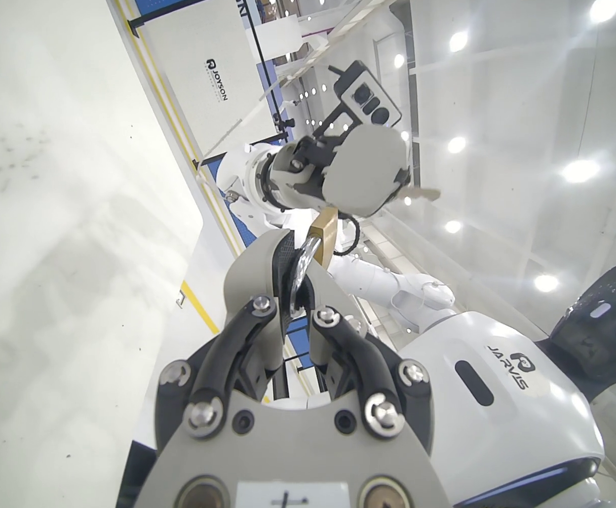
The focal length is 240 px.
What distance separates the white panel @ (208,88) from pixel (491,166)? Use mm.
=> 7366 millimetres
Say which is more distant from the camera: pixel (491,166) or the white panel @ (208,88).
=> pixel (491,166)
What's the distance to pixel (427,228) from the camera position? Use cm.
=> 914.2 centimetres
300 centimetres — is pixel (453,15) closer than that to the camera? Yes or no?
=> no
